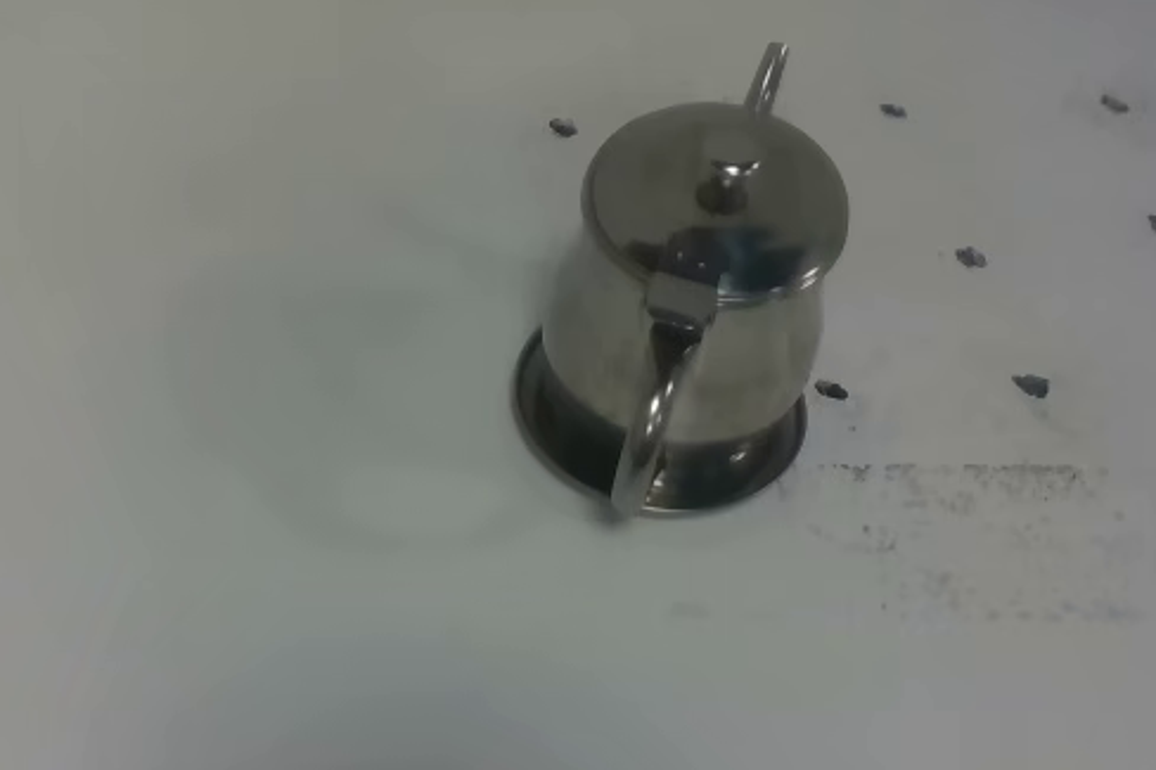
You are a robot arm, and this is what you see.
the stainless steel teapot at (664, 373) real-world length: 0.11 m
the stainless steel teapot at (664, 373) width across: 0.07 m
